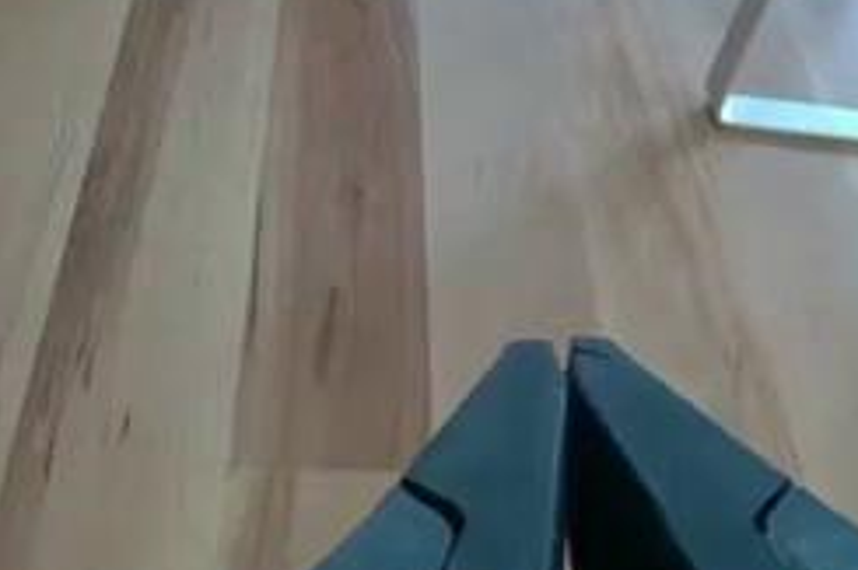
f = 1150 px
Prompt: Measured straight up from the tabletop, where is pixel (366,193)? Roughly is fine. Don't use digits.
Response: Zero inches

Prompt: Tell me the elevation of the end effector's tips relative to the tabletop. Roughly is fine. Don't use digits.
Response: Five inches

